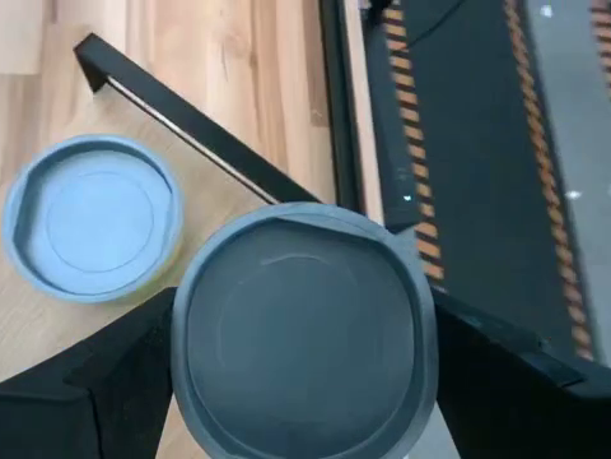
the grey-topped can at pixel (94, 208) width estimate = 6 centimeters
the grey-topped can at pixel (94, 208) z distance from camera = 16 centimeters
